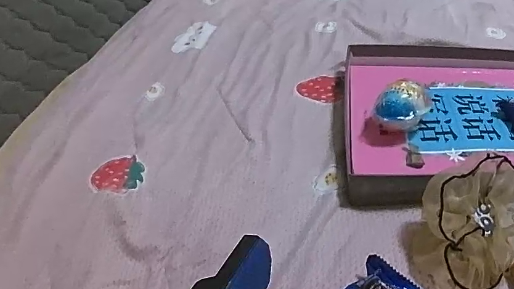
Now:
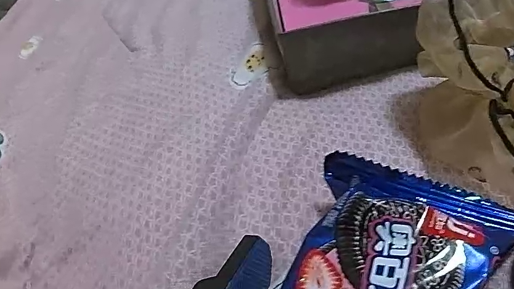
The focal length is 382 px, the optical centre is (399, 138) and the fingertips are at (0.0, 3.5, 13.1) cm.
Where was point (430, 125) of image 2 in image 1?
[417, 246]
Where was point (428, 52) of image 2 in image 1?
[424, 210]
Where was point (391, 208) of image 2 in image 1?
[387, 288]
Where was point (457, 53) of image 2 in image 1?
[436, 218]
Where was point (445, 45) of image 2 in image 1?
[434, 211]
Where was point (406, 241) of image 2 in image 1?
out of view
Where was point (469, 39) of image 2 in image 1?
[446, 209]
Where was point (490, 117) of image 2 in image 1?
[444, 253]
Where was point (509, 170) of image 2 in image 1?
[446, 280]
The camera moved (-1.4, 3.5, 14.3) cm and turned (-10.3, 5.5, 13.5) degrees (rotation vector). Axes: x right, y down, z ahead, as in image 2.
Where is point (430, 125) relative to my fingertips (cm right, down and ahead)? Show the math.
Match in image 1: (417, 246)
Lens distortion: too large to triangulate
Depth by eye: about 15.8 cm
Right of the camera = (x - centre x) * depth / focal length = (430 - 399) * 15.8 / 382 = 1.3 cm
Down from the camera = (y - centre y) * depth / focal length = (125 - 138) * 15.8 / 382 = -0.5 cm
Offset = (right, down, depth) - fingertips = (1.3, -0.5, 15.8) - (0.0, 3.5, 13.1) = (1.3, -4.0, 2.7) cm
Between the fingers? no
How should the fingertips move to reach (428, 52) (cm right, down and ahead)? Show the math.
Match in image 1: (424, 210)
Lens distortion: small
With the camera's turn undone = (424, 210) rotated by (10.3, -5.5, -13.5) degrees = (395, 138)
Shift in y = 138 - 52 = 86 px
Pixels from centre = 138 - 138 = 0 px
Depth = (focal length * move down - pixels from centre * move ahead) / shift = (382 * 3.5 - 0 * 14.3) / 86 = (1337 - 0) / 86 = 1337 / 86 = 15.5 cm
Right of the camera = (x - centre x) * depth / focal length = (428 - 399) * 15.5 / 382 = 1.2 cm
Down from the camera = (y - centre y) * depth / focal length = (52 - 138) * 15.5 / 382 = -3.5 cm
Offset = (right, down, depth) - fingertips = (1.2, -3.5, 15.5) - (0.0, 3.5, 13.1) = (1.2, -7.0, 2.4) cm
Between the fingers? no
